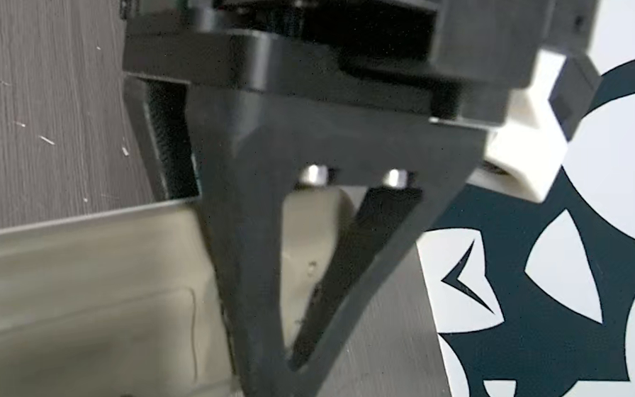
### the depth at the point at [592, 368]?
63.0 cm

### the depth at the point at [622, 357]?
61.7 cm

### the depth at the point at [503, 241]?
66.8 cm

### the depth at the point at [255, 271]?
9.7 cm

